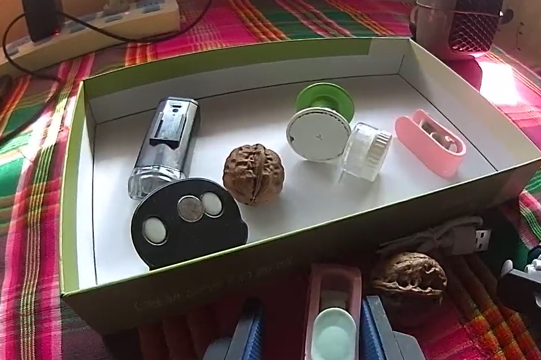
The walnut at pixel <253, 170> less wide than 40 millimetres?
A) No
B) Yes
B
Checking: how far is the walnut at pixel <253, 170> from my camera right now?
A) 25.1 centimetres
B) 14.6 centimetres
B
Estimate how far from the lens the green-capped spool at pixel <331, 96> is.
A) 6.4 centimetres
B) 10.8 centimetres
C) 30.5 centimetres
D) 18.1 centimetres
D
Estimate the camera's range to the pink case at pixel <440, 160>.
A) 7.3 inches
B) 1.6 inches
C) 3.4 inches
A
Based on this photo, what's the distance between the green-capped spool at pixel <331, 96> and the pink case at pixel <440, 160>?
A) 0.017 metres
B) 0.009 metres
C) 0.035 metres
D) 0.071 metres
D
